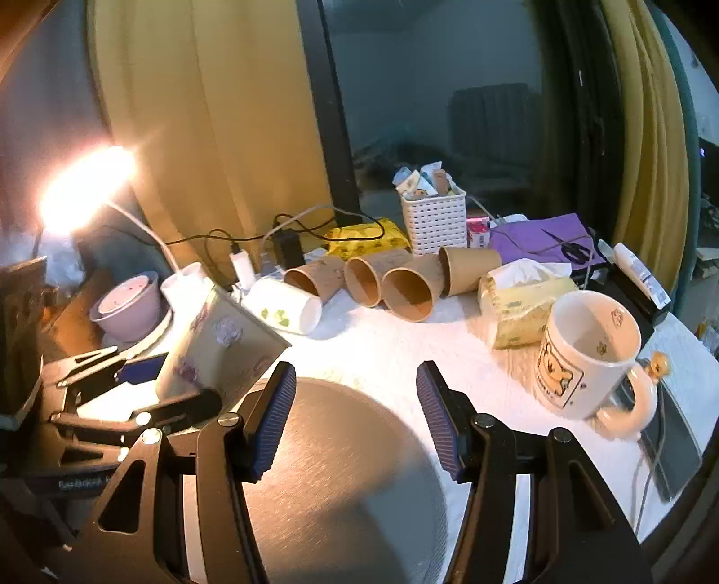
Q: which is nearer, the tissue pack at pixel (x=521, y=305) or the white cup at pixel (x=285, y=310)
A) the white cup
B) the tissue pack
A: B
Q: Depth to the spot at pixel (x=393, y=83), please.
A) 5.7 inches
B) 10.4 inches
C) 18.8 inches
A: C
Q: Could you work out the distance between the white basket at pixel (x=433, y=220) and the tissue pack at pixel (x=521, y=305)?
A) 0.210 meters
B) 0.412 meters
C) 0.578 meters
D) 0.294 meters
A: A
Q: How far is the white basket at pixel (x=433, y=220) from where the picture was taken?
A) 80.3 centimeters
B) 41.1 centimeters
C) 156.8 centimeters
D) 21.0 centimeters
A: B
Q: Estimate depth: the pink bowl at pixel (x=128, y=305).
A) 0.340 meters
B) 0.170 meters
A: A
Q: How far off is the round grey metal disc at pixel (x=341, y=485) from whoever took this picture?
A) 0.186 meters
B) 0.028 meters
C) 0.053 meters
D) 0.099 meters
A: A
